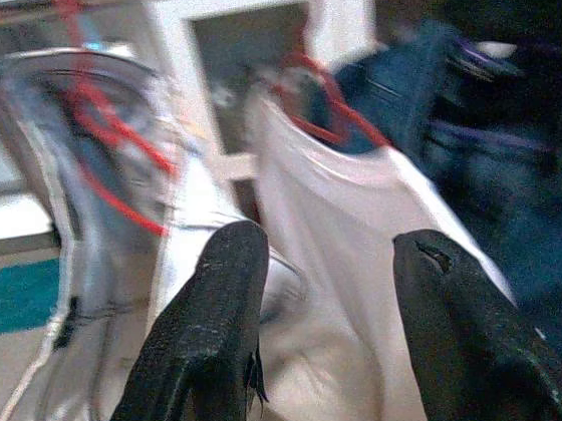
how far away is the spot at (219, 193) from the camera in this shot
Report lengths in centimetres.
It's roughly 26.1 cm from the lens.

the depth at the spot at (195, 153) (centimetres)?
27.6 cm, roughly.

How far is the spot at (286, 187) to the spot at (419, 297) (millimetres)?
I get 326 mm.

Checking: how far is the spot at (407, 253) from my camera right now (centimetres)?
Approximately 9.2 cm.

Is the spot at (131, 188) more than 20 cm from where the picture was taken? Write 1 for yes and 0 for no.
1

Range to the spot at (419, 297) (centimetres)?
I'd say 8.4 cm.

